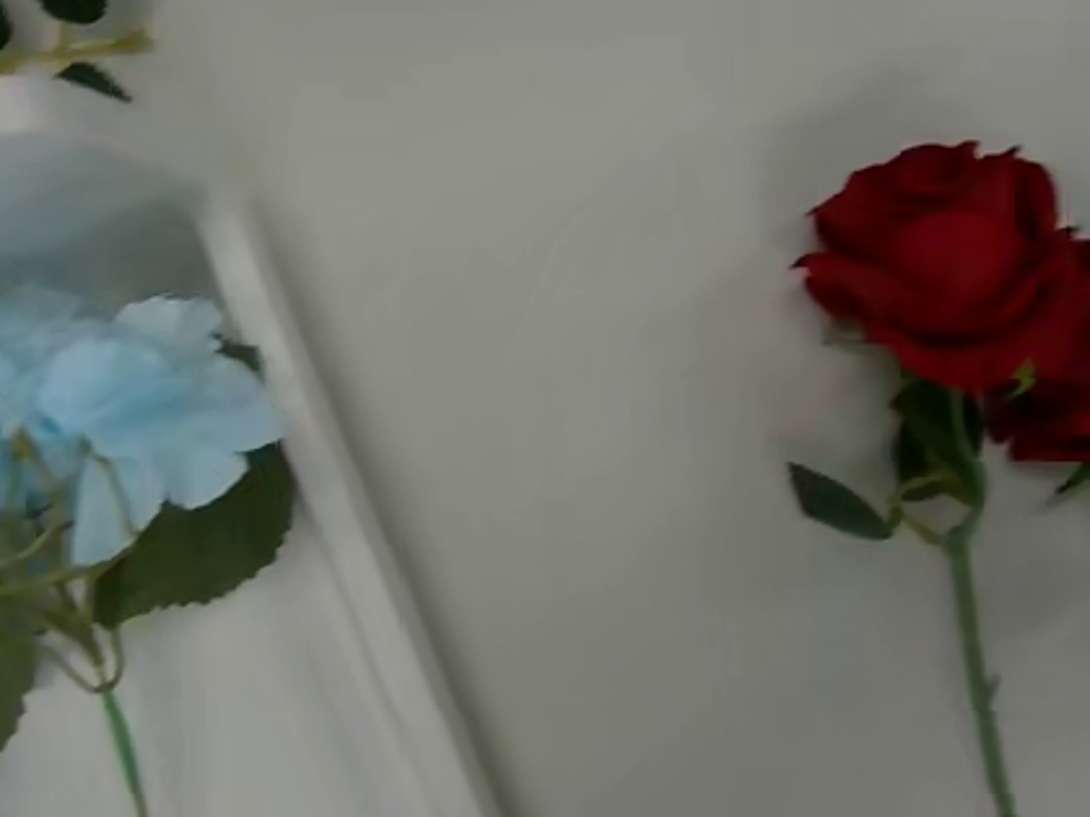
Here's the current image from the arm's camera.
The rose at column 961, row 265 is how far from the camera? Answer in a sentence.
That's 12.5 inches.
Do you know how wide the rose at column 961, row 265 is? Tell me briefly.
3.3 inches wide.
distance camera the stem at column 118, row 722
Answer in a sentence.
Its depth is about 13.3 inches.
